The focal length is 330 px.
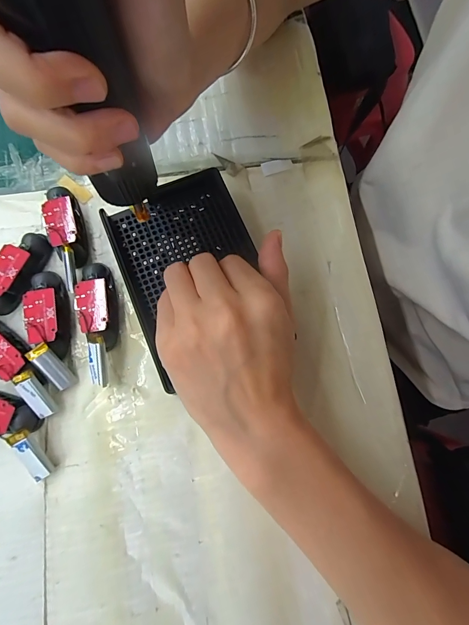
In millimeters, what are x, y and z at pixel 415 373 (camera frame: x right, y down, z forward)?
(217, 73, 410)

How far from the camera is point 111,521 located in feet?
0.686

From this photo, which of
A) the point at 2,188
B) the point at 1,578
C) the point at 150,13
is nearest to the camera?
the point at 150,13

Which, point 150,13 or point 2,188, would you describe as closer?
point 150,13

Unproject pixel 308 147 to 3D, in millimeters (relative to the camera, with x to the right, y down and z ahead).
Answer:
(60, -137, 272)

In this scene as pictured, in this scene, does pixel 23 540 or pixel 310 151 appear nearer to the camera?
pixel 23 540

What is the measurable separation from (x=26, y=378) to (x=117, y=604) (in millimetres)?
147

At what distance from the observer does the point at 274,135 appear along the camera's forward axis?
26.8 cm

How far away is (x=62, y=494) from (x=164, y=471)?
66 millimetres

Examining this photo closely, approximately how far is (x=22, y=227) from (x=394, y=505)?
331 millimetres

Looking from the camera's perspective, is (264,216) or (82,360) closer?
(82,360)

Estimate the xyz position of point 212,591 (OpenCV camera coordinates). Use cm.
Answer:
(-1.4, 17.1, 20.7)

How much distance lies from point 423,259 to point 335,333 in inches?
4.69

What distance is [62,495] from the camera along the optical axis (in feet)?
0.691

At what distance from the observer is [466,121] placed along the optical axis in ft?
0.690

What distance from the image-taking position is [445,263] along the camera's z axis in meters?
0.267

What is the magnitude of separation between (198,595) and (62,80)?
0.268 meters

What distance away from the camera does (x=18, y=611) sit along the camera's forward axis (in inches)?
7.77

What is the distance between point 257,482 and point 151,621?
4.79 inches

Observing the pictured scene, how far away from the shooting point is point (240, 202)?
10.49 inches

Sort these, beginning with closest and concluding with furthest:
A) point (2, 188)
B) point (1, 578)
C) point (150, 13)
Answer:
1. point (150, 13)
2. point (1, 578)
3. point (2, 188)

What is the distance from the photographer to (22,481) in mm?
212

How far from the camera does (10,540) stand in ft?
0.670
